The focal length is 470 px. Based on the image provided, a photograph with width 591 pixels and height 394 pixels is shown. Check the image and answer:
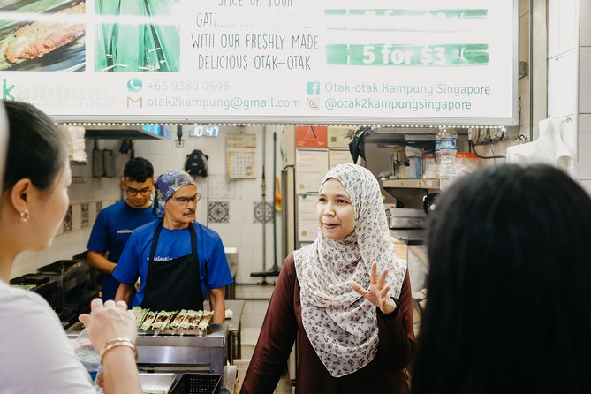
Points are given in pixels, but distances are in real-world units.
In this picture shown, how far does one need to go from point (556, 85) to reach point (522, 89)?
0.51ft

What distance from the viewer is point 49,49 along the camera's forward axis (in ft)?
5.56

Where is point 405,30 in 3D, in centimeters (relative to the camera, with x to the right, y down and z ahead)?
(42, -63, 175)

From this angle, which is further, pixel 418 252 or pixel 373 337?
pixel 418 252

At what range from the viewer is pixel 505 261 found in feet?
2.35

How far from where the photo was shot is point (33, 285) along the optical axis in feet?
11.3

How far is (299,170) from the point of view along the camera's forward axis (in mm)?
4973

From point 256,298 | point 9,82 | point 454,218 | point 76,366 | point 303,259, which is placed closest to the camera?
point 454,218

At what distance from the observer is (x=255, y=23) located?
5.60 ft

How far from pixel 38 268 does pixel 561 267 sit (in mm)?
4370

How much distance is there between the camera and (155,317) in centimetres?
218

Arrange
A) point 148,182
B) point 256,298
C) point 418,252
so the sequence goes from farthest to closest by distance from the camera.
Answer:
point 256,298
point 148,182
point 418,252

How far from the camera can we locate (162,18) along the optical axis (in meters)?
1.71

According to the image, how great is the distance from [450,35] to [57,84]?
1464 mm

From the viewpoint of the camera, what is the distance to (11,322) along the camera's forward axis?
0.90 m

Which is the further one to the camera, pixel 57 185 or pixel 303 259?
pixel 303 259

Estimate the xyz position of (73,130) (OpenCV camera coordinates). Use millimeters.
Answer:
(-1729, -520, 3635)

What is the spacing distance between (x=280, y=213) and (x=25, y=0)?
4917 millimetres

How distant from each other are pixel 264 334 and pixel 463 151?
162 centimetres

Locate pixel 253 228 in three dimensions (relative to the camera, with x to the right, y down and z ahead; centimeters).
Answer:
(-59, 43, 644)

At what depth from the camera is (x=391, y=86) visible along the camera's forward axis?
1.76 m

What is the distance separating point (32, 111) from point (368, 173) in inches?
56.3
